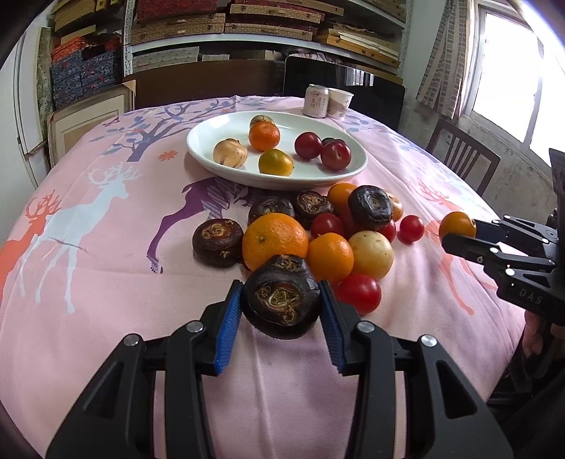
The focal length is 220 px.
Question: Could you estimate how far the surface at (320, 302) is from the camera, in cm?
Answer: 10.8 cm

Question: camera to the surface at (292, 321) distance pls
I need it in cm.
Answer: 10.0 cm

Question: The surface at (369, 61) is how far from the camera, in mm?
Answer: 1107 mm

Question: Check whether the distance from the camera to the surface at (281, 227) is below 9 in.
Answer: yes

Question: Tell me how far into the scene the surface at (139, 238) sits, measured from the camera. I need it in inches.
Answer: 6.7 in

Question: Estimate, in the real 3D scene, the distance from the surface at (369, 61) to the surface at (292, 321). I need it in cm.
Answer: 175.5 cm

